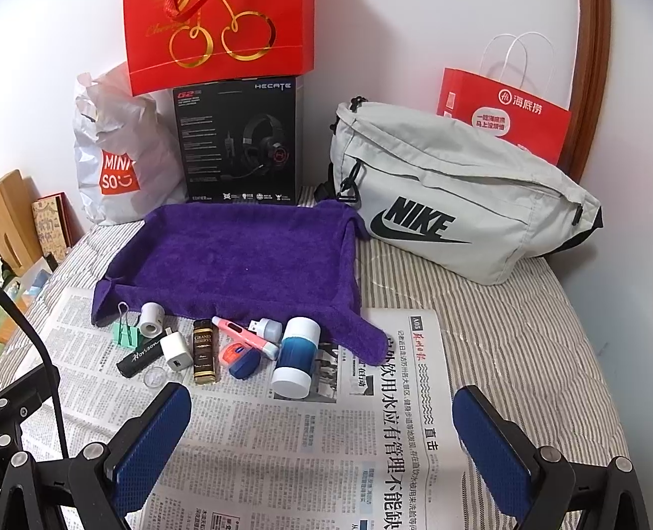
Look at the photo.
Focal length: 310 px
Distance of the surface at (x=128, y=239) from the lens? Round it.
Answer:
47 cm
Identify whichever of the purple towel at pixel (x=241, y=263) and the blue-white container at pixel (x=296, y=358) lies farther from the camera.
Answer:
the purple towel
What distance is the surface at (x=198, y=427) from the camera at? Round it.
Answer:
24 cm
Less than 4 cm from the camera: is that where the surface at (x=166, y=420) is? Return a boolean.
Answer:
false
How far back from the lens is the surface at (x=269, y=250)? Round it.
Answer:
44 cm
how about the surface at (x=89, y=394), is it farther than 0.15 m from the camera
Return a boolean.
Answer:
true
